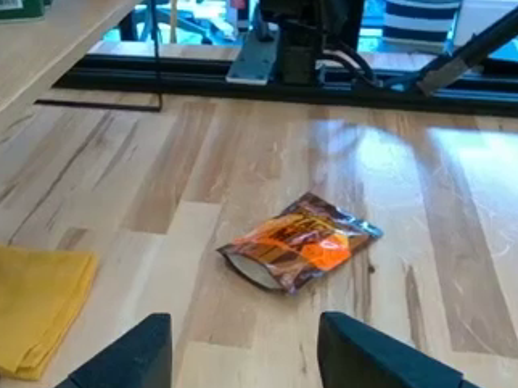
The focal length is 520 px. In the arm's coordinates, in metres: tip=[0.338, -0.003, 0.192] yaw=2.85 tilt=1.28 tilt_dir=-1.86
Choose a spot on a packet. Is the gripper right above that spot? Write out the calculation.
Packet: pixel (309, 239)
Going straight down, the gripper lands: below the image
Error right in the image ≈ 0.084 m
Error up in the image ≈ 0.265 m
Image right, in the arm's axes = (cos(yaw), sin(yaw)) = (cos(2.85), sin(2.85)) = (-0.958, 0.287)
Image up, in the arm's axes = (-sin(yaw), cos(yaw)) = (-0.287, -0.958)
Move = error right × image right + error up × image up = 0.084 × (-0.958, 0.287) + 0.265 × (-0.287, -0.958) = (-0.157, -0.230) m
Target = tip + move = (0.338, -0.003) + (-0.157, -0.230) = (0.181, -0.233) m
Distance to move = √((-0.157)² + (-0.230)²) = 0.278 m
Lined up (within 0.02 m)? 0.278 ≥ 0.02, so no
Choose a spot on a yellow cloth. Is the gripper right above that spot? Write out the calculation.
Yellow cloth: pixel (28, 288)
Going straight down, the gripper lands: below the image
Error right in the image ≈ -0.135 m
Error up in the image ≈ 0.224 m
Image right, in the arm's axes = (cos(yaw), sin(yaw)) = (cos(2.85), sin(2.85)) = (-0.958, 0.287)
Image up, in the arm's axes = (-sin(yaw), cos(yaw)) = (-0.287, -0.958)
Move = error right × image right + error up × image up = -0.135 × (-0.958, 0.287) + 0.224 × (-0.287, -0.958) = (0.065, -0.253) m
Target = tip + move = (0.338, -0.003) + (0.065, -0.253) = (0.403, -0.256) m
Distance to move = √(0.065² + (-0.253)²) = 0.261 m
Lined up (within 0.02 m)? 0.261 ≥ 0.02, so no
